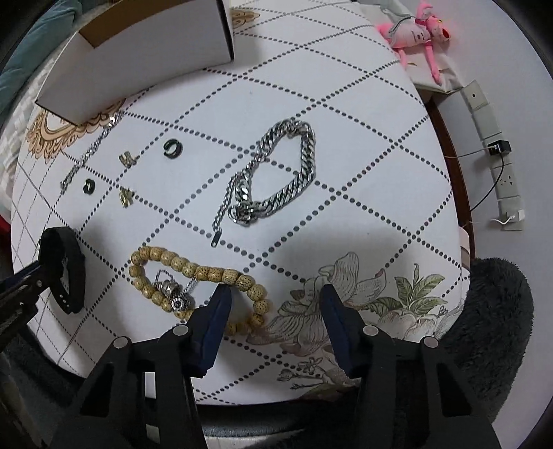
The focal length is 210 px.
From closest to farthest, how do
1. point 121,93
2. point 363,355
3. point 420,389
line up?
point 420,389
point 363,355
point 121,93

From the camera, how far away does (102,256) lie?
0.413ft

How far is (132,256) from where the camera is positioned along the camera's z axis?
0.122m

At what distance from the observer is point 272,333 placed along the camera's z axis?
12.5 cm

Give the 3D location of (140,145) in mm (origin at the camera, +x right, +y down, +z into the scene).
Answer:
(-102, -67, 127)

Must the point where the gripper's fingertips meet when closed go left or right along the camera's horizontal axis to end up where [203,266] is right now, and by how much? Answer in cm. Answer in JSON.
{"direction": "left", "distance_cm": 4.5}

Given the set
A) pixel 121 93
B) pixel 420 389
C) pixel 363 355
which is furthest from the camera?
pixel 121 93

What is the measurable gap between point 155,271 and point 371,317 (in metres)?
0.148

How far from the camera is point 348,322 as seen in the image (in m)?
0.080

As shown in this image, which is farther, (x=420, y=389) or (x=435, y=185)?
(x=435, y=185)

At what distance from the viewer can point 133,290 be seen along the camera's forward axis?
0.412 ft

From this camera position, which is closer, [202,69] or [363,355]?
[363,355]

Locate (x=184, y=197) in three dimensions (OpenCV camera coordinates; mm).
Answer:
(-58, -24, 126)

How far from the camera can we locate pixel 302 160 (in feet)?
0.407

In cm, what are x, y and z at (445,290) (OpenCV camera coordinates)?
(13.3, 4.4, 12.3)

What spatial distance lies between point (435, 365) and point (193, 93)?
0.681 feet

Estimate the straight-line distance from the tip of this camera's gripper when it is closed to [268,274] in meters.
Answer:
0.015

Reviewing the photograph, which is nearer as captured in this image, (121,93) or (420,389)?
(420,389)

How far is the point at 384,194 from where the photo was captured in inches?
4.93

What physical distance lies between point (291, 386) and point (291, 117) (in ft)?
0.607

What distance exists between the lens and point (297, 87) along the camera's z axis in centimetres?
12.7

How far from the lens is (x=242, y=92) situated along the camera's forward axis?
0.417 feet

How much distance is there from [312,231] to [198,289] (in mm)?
79

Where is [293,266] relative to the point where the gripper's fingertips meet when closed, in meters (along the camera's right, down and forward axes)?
(0.010, -0.018, -0.004)

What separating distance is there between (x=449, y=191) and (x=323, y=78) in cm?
13.1

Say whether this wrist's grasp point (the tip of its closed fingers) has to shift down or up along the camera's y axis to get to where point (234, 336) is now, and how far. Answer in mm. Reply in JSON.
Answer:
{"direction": "down", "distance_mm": 30}

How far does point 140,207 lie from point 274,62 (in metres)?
0.149
